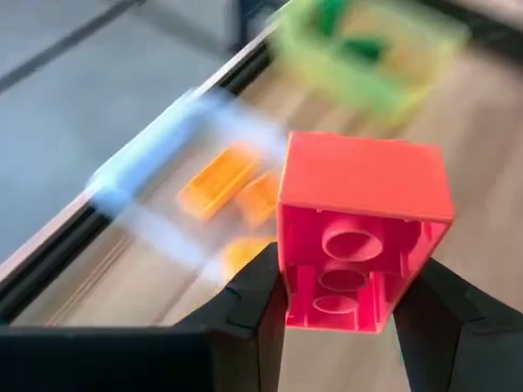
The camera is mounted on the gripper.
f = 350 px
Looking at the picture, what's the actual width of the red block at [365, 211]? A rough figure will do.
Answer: It's about 3 centimetres across.
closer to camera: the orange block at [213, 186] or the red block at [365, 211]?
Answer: The red block, I think.
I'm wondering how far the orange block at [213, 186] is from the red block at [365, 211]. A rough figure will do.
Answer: Estimated: 28 centimetres.
